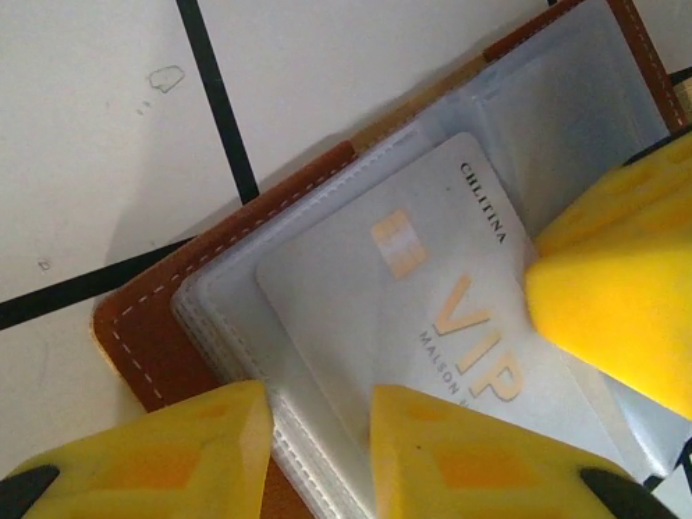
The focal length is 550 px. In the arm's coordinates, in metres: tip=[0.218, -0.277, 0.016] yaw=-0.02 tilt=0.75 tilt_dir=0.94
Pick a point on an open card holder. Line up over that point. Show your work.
Open card holder: pixel (163, 333)
Spot straight below the gripper: (314, 410)
Error right in the image ≈ -0.024 m
Error up in the image ≈ 0.014 m
Image right, in the arm's axes = (cos(yaw), sin(yaw)) = (cos(-0.02), sin(-0.02)) = (1.000, -0.020)
Image up, in the arm's axes = (-sin(yaw), cos(yaw)) = (0.020, 1.000)
Move = error right × image right + error up × image up = -0.024 × (1.000, -0.020) + 0.014 × (0.020, 1.000) = (-0.024, 0.014) m
Goal = tip + move = (0.218, -0.277) + (-0.024, 0.014) = (0.194, -0.263) m
Length of the move = √((-0.024)² + 0.014²) = 0.028 m
Lined up to begin with (within 0.02 m)? 0.028 ≥ 0.02, so no
